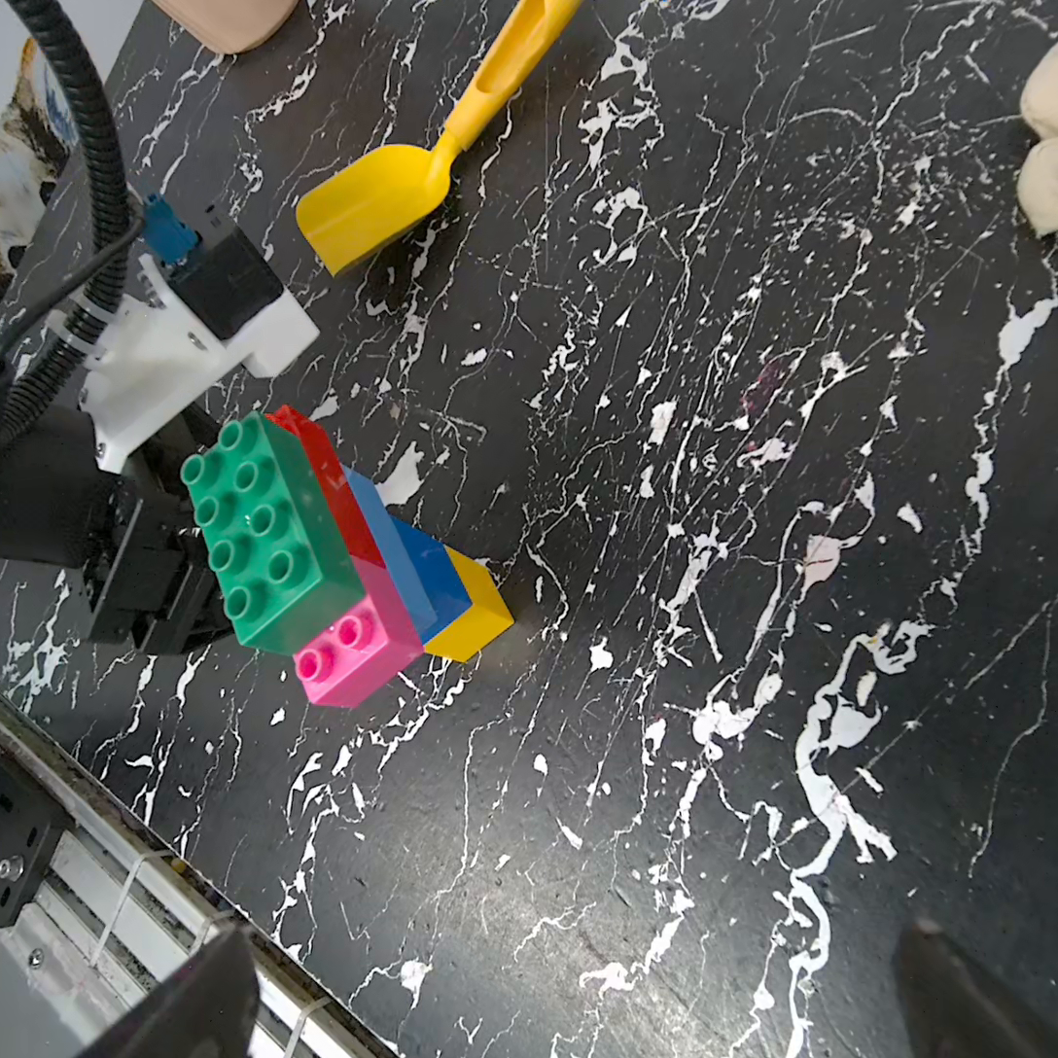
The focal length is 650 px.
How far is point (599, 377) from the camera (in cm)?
32.0
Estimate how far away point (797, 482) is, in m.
0.274
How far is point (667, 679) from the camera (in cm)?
27.7
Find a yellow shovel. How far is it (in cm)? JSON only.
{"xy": [385, 192], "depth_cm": 37.0}
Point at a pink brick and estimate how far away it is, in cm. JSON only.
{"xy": [366, 646], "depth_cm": 18.9}
